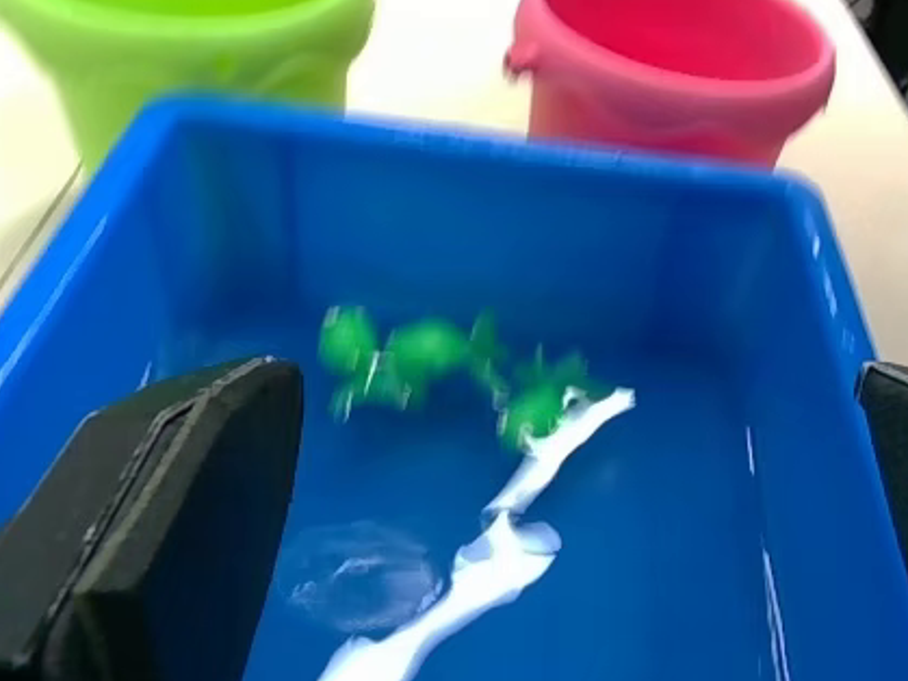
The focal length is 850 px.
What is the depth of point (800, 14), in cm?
31.9
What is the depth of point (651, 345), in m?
0.264
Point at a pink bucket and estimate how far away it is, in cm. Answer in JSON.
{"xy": [696, 48], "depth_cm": 35.7}
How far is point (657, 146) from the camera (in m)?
0.270
